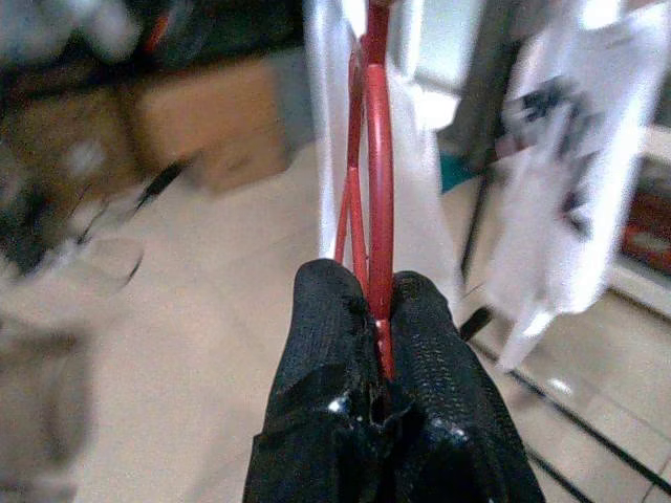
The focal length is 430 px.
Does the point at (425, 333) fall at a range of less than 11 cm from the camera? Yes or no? yes
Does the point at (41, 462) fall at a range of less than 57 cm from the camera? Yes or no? no
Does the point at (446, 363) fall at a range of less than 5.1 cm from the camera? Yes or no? no
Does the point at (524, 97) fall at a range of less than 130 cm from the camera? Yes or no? yes
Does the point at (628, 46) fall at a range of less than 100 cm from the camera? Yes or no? yes
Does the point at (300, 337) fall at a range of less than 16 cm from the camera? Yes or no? yes
